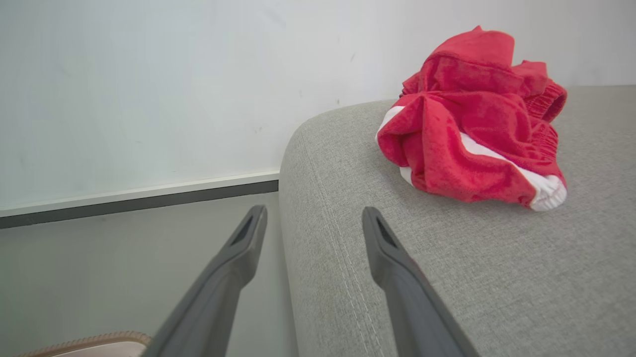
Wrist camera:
additional distance the point at <306, 91> beyond the point at <335, 286> - 386 millimeters.
distance camera to the point at <572, 339> - 108 millimeters.
distance the point at <380, 179> to the point at <306, 91> - 424 millimeters.
farthest of the point at <380, 179> and the point at <265, 44> - The point at <265, 44>.
the point at <76, 74> vs the point at <306, 304> depth delta - 245 millimeters.
distance the point at <335, 286> to the point at <76, 74> - 622 millimeters.
measured distance the point at <306, 304> to the point at <572, 339> - 160 millimeters.
